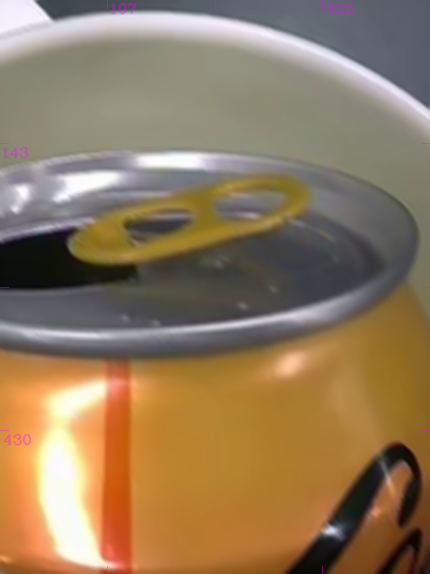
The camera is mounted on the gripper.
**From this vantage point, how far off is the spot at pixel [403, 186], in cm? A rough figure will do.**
22

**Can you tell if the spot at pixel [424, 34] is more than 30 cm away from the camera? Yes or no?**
yes

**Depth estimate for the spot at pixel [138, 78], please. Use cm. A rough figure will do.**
20

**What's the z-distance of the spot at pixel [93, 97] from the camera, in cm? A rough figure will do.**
21

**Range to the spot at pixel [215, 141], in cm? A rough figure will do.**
23

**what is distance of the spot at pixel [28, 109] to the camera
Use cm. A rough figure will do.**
20

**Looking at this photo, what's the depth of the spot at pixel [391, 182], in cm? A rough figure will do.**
22

